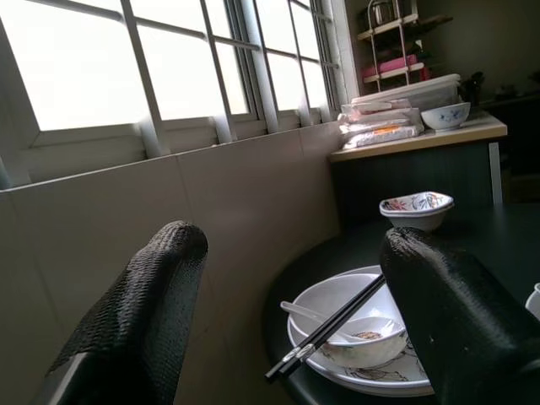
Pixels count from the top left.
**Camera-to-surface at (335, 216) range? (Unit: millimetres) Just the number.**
959

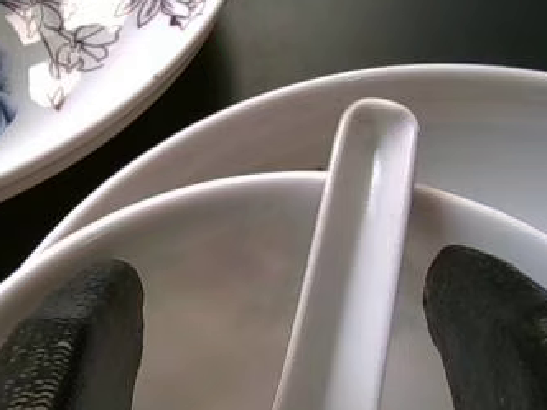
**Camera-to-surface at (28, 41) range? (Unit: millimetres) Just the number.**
193

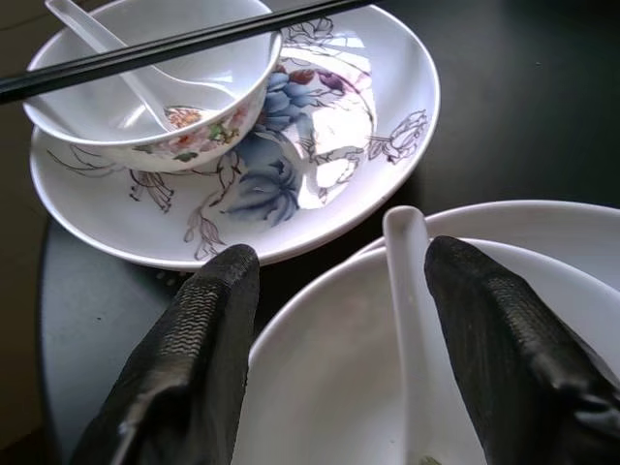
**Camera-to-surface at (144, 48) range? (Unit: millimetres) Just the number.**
182

